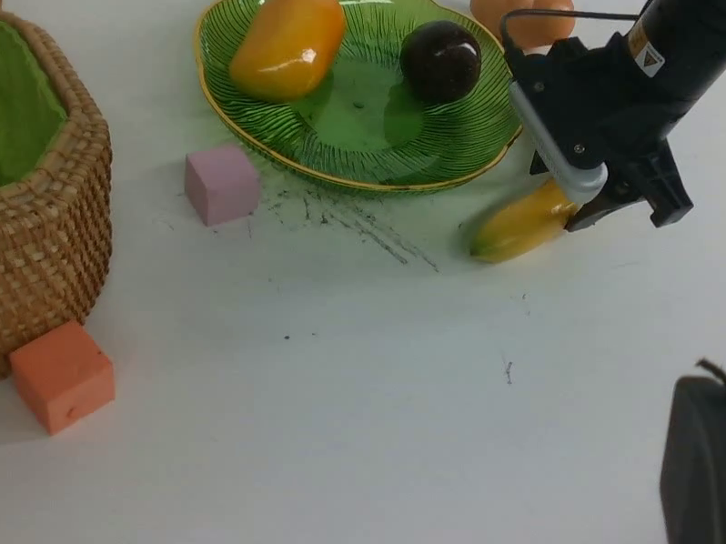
The dark mangosteen located at (x=440, y=59) width?
6.1 cm
distance from camera to the green plate located at (x=369, y=125)?
61.1 cm
If I drew a straight line from the dark mangosteen located at (x=440, y=59) to the mango located at (x=287, y=44), how long would it be?
11.2 cm
Estimate depth: the dark mangosteen located at (x=440, y=59).
60.5 cm
How far off is the yellow banana located at (x=514, y=226) from whoever took this picture?
54.2 cm
